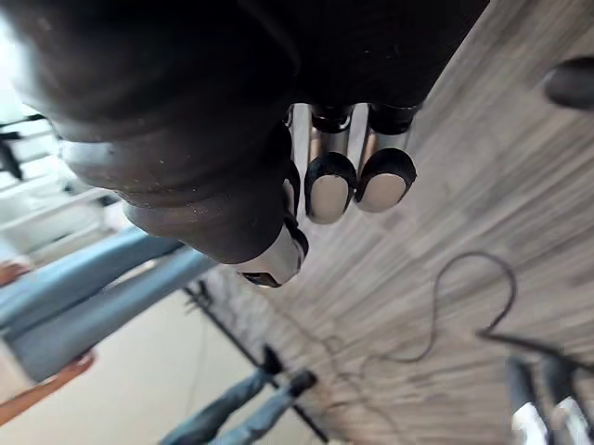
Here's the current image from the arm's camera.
point (x=393, y=193)–point (x=32, y=343) distance (meters):
1.354
depth reading for point (x=20, y=349) (meters):
0.961
camera proximity point (x=393, y=193) vs point (x=32, y=343):
point (x=393, y=193)
measured depth of point (x=359, y=66) (meters):
0.064
proximity winner point (x=496, y=228) vs point (x=323, y=348):
point (x=496, y=228)
depth of point (x=328, y=198) (meters):
0.103
